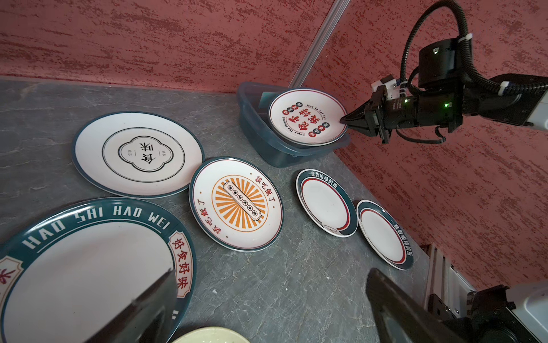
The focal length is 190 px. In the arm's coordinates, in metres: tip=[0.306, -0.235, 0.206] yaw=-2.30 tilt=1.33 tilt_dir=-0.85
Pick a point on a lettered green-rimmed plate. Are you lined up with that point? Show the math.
Lettered green-rimmed plate: pixel (88, 261)
Spot straight below the gripper: below the image
Offset right in the image ~ -0.128 m
Offset up in the image ~ 0.061 m
Image right, in the arm's axes = (cos(yaw), sin(yaw)) = (cos(-2.30), sin(-2.30)) = (-0.666, -0.746)
Image up, in the arm's axes = (-sin(yaw), cos(yaw)) = (0.746, -0.666)
Move = offset right * image right + offset up * image up = -0.128 * (-0.666, -0.746) + 0.061 * (0.746, -0.666) = (0.131, 0.055) m
Goal = tip + move = (0.306, -0.235) + (0.131, 0.055) = (0.437, -0.180) m
Length of the move = sqrt(0.131**2 + 0.055**2) = 0.142 m
Lined up (within 0.02 m)? 0.142 >= 0.02, so no
